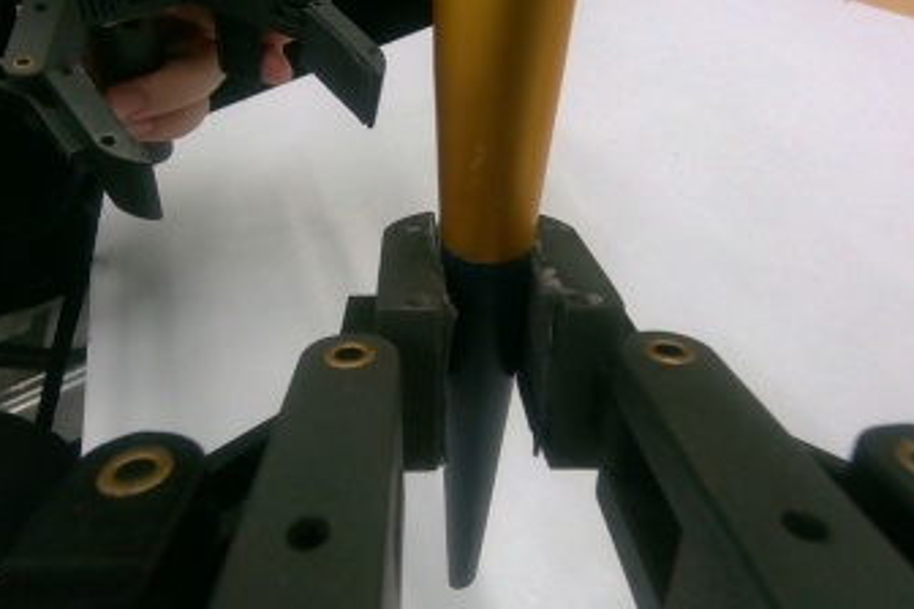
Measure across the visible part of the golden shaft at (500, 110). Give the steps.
Real span: about 1.5 cm
Edges: (439, 110), (556, 110)
Span in pixels = 556 - 439 = 117 px
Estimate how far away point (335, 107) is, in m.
0.429
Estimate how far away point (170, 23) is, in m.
0.237
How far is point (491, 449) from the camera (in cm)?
11.0
